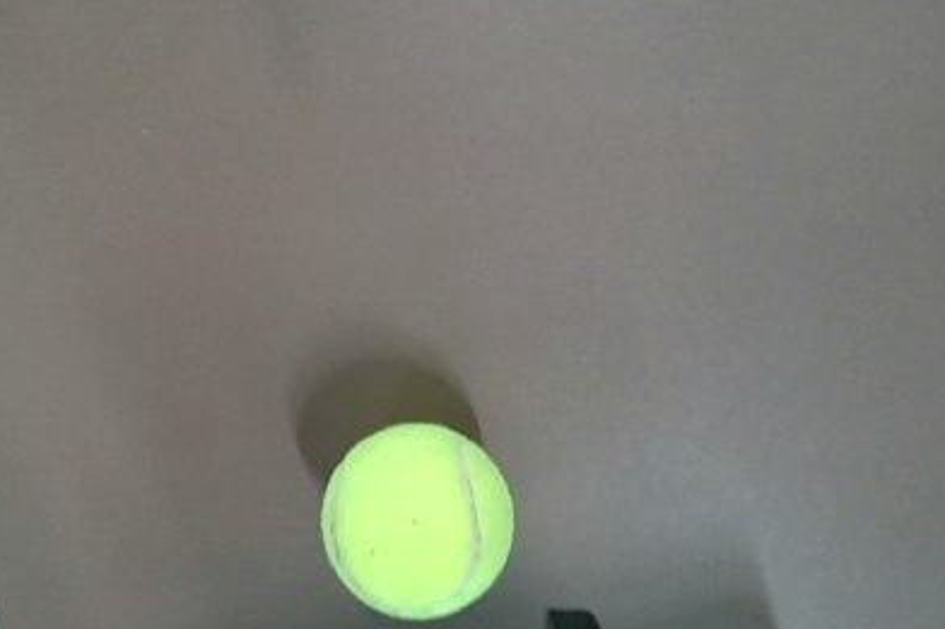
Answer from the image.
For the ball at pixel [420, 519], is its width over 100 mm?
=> no
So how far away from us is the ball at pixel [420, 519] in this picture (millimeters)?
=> 297
